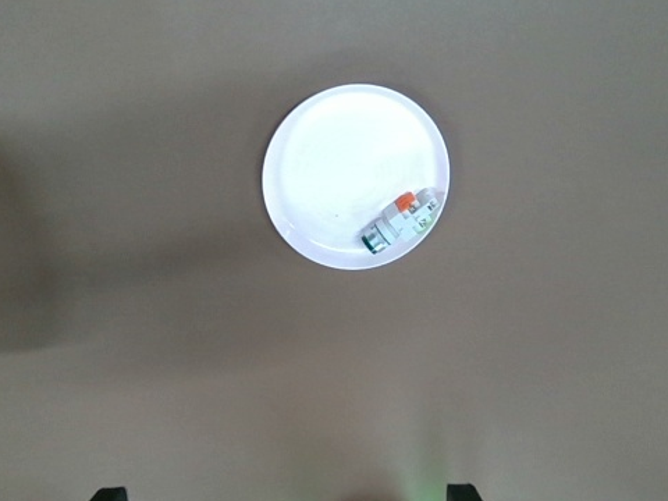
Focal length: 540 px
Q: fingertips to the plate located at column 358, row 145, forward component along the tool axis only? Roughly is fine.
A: 38 centimeters
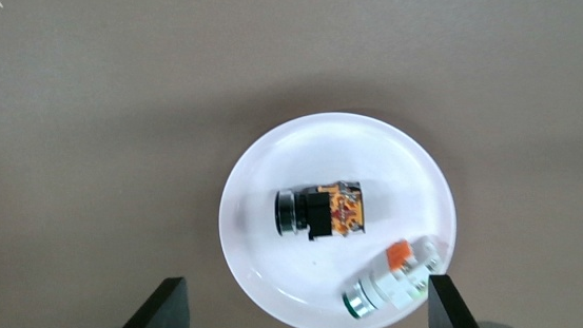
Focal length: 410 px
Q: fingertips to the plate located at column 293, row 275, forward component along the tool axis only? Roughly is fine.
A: 17 centimeters
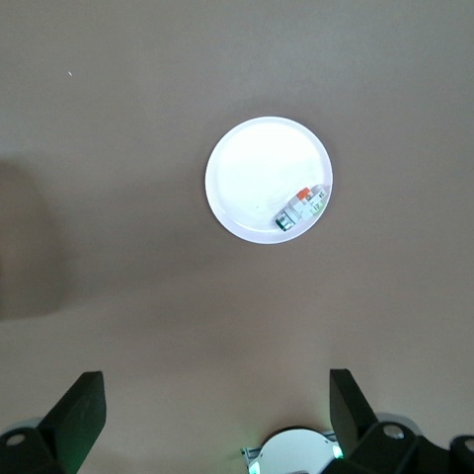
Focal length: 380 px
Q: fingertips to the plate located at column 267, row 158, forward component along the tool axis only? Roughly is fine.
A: 41 centimeters
